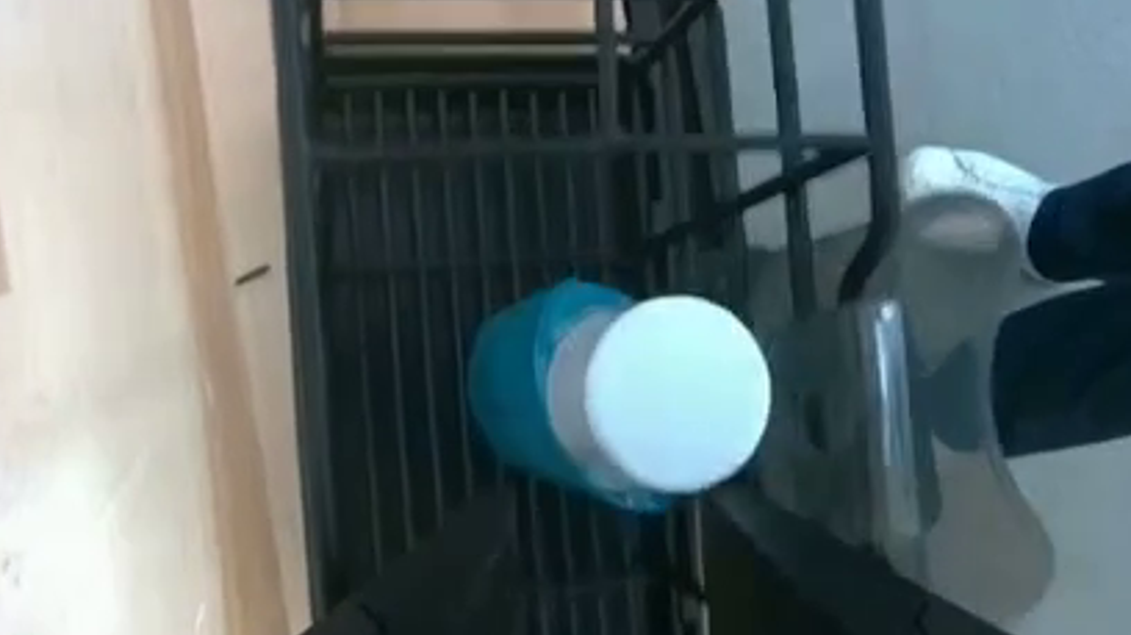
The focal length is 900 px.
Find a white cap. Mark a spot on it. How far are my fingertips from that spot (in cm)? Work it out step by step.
Where the fingertips would meet: at (621, 509), depth ≈ 11.0 cm
White cap: at (677, 384), depth ≈ 9.7 cm
Ahead = object depth - fingertip depth = 9.7 - 11.0 = -1.3 cm
Right of the fingertips ≈ 0.5 cm
Down from the fingertips ≈ -1.6 cm
Straight-line distance = √(ahead² + right² + down²) = √((-1.3)² + 0.5² + (-1.6)²) = 2.1 cm
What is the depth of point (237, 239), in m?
0.190
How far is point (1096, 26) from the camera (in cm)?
121.5
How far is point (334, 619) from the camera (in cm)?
7.0
